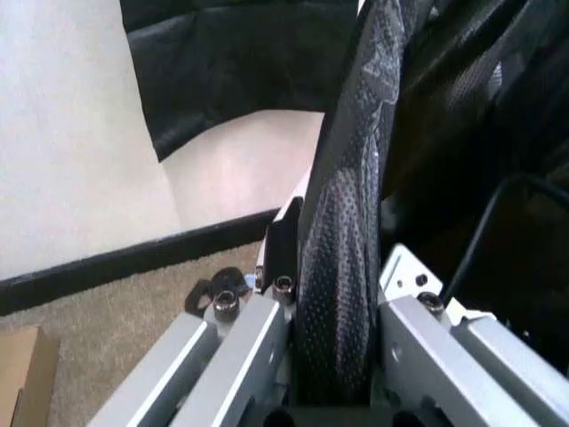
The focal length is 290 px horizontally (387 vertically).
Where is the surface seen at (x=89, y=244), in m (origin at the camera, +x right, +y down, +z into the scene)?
(-0.315, 0.035, 0.464)

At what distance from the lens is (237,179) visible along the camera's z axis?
51.0cm

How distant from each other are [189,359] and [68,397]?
45.7cm

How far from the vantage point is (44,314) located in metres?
0.465

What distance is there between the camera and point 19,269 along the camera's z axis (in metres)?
0.440

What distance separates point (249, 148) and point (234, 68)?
0.401ft

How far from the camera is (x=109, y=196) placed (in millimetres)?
436

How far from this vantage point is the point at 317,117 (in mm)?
504

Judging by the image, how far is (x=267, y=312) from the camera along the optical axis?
80 millimetres

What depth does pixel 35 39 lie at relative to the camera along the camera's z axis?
1.031 feet

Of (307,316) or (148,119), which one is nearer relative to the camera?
(307,316)

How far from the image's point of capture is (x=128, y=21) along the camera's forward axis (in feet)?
0.925

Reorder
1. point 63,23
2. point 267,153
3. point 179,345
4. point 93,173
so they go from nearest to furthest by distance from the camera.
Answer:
point 179,345 < point 63,23 < point 93,173 < point 267,153

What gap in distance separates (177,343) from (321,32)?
1.283 feet

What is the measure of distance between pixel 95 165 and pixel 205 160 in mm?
155

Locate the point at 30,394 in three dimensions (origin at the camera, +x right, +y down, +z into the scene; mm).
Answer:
(-317, 168, 358)

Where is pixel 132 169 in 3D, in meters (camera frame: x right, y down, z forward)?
(-0.225, -0.052, 0.429)

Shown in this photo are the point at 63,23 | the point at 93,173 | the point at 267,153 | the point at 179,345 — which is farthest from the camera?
the point at 267,153

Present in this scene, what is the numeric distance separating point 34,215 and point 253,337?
0.486 meters

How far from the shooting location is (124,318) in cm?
47.2

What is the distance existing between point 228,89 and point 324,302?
35.2 cm

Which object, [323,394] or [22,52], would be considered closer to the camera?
[323,394]

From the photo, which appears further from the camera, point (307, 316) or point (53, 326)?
point (53, 326)
